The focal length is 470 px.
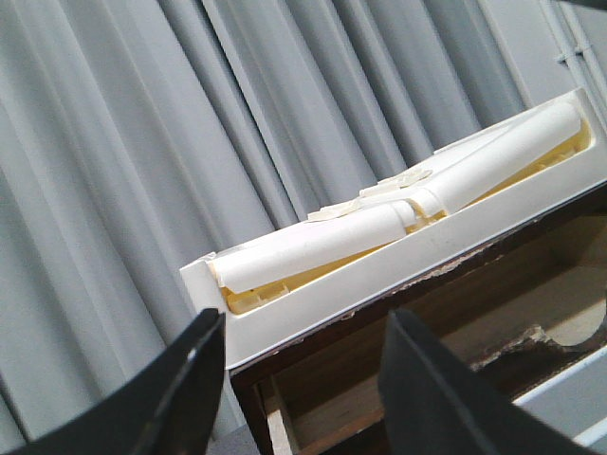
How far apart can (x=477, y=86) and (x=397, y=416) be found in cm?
101.3

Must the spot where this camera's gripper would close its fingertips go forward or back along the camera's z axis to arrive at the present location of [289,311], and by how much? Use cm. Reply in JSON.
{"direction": "forward", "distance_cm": 19.0}

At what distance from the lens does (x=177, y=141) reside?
2.712 feet

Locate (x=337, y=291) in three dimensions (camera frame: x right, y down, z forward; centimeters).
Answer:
(2.2, 5.5, 31.2)

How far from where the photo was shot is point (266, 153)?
0.84 meters

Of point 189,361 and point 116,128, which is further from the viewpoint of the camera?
point 116,128

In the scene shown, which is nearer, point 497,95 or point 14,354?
point 14,354

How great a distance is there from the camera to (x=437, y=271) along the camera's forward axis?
0.32 meters

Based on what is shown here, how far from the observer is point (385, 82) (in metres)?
0.93

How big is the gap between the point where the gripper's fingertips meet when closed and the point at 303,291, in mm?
194

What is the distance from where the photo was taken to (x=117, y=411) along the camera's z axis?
69 millimetres

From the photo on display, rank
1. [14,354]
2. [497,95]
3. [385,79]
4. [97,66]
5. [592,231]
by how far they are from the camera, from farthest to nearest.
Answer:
[497,95], [385,79], [97,66], [14,354], [592,231]

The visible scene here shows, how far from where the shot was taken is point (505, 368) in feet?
0.69

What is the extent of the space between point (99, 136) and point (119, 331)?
1.052ft

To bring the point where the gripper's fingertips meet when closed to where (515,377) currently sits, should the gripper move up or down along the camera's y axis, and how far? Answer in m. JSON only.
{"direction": "down", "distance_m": 0.042}

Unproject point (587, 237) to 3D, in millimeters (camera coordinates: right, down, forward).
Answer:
(246, 25, 409)

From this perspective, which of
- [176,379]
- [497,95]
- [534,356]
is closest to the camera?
[176,379]

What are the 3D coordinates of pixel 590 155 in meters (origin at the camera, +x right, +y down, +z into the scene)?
(0.211, -0.039, 0.348)

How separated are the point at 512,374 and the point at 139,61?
0.78m

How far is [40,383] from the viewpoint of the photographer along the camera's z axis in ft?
2.32

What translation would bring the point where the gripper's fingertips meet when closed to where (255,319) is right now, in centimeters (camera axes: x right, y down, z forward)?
(-3.1, 3.9, 18.6)

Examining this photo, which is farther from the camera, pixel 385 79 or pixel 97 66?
pixel 385 79

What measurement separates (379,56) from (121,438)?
930 millimetres

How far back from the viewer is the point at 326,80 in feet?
2.95

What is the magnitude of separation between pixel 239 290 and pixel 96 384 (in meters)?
0.58

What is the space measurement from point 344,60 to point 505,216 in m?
0.63

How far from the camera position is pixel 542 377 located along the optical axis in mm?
211
